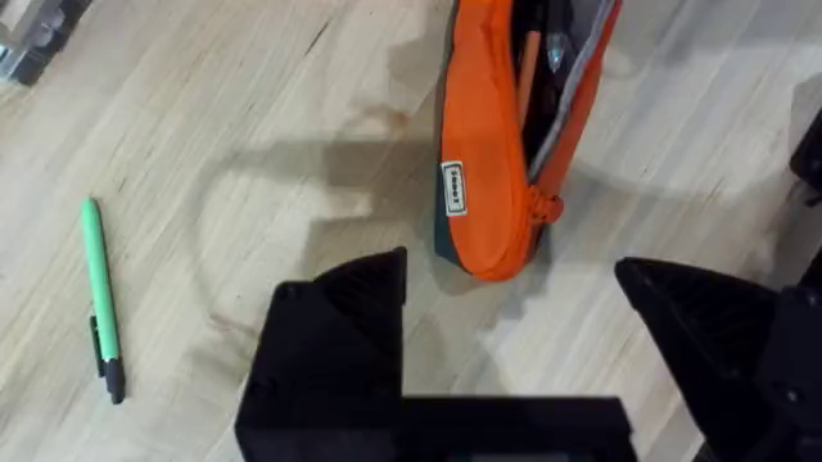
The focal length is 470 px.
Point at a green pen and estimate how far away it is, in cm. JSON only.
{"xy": [104, 320], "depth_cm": 32.5}
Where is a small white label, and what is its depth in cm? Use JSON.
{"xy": [452, 167], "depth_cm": 32.6}
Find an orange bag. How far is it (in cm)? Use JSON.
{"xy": [504, 159], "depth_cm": 29.0}
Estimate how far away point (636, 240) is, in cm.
38.8
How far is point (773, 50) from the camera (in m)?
0.399
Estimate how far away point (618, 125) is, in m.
0.382
